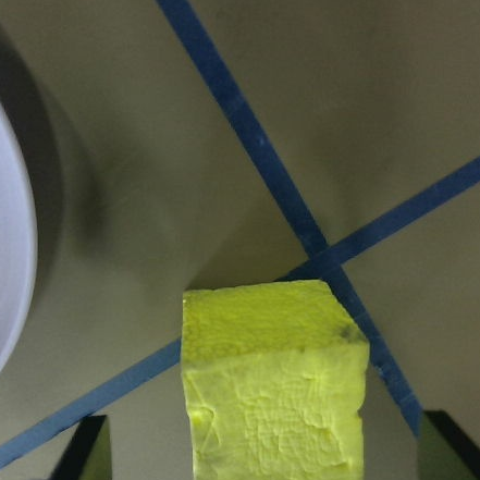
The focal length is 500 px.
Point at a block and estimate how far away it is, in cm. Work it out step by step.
Pixel: (274, 354)
Endpoints: (184, 392), (364, 392)
Span in pixels = 364 - 184 = 180 px
Physical span ≈ 5.8 cm
Distance from the camera = focal length * physical span / span in pixels = 500 * 5.8 / 180 = 16.1 cm
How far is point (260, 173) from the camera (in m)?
0.200
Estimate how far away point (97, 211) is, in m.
0.199
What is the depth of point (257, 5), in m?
0.182
